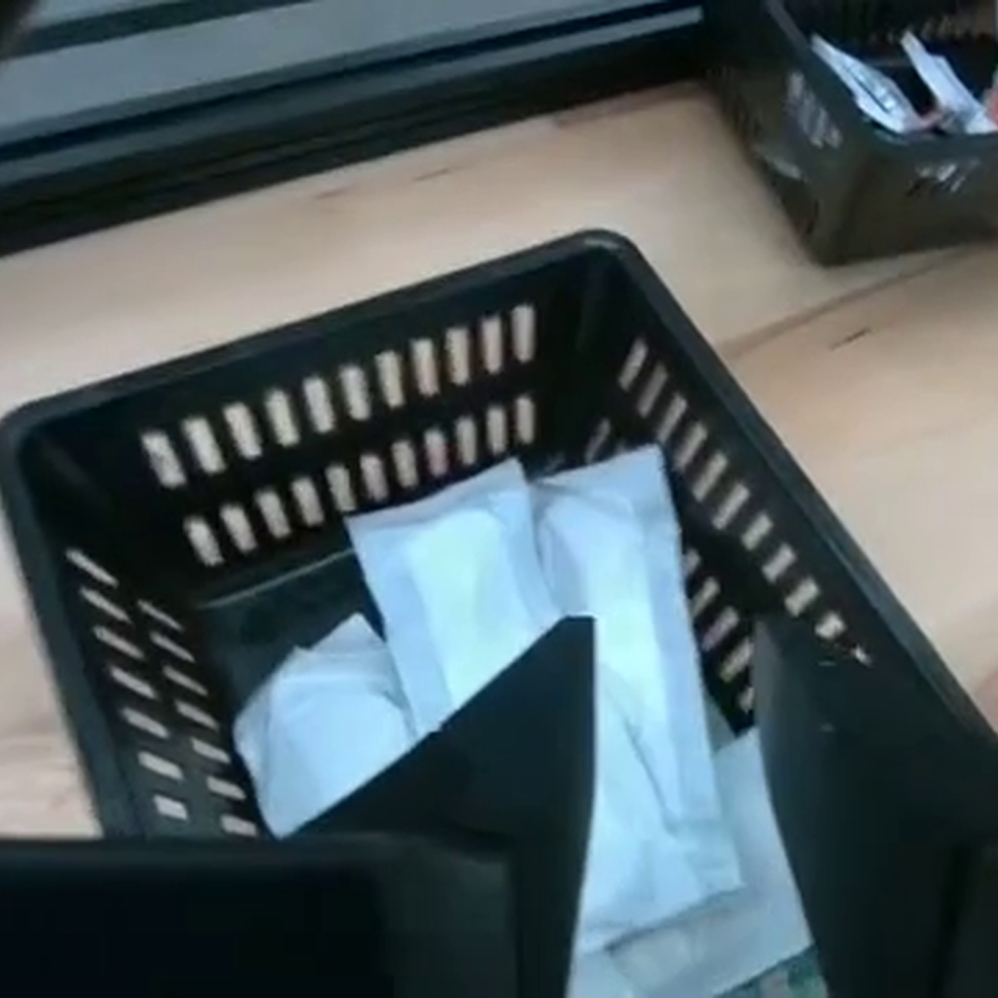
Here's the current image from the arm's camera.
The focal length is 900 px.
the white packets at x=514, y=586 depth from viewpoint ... 16.8 centimetres
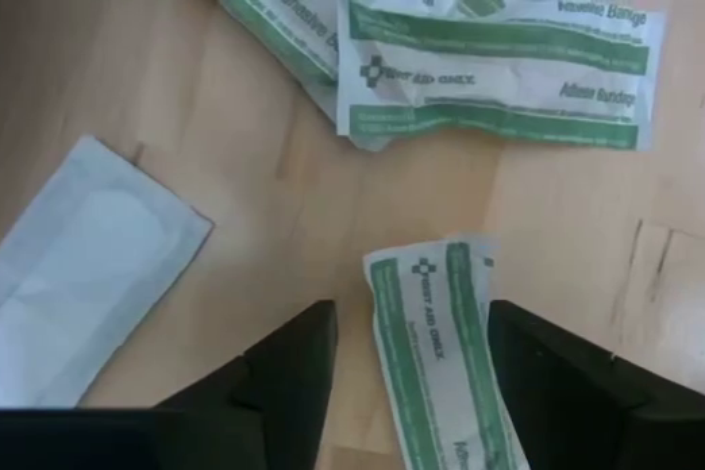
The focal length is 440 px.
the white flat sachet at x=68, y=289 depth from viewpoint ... 9.6 centimetres
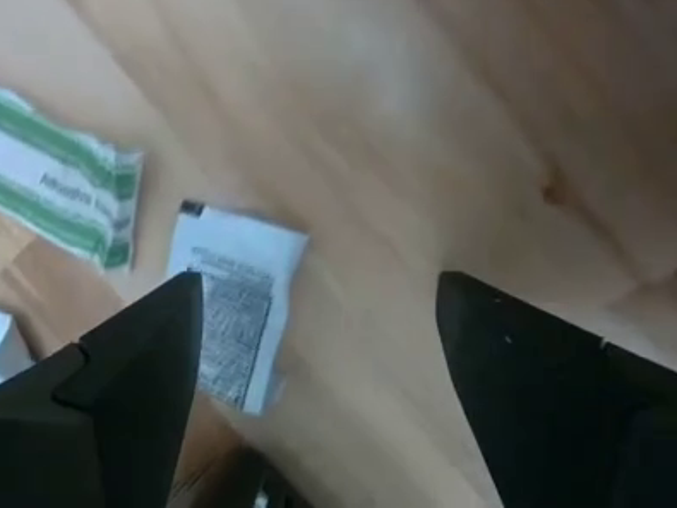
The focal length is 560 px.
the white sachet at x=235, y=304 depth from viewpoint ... 11.9 centimetres
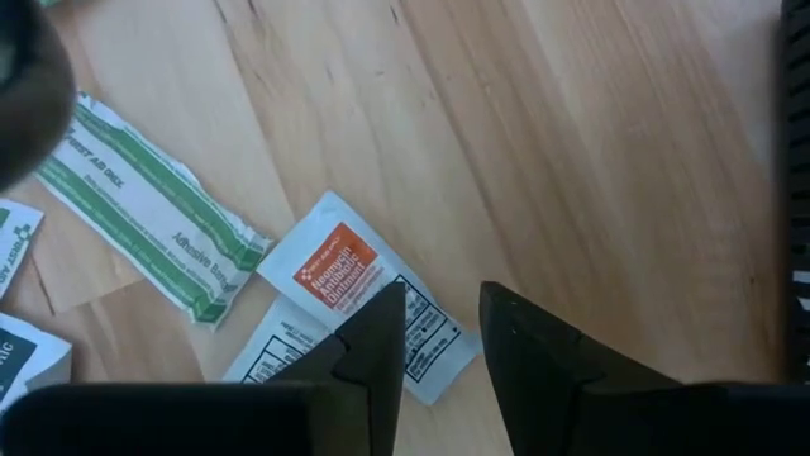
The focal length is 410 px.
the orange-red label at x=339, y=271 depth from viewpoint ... 12.0 centimetres
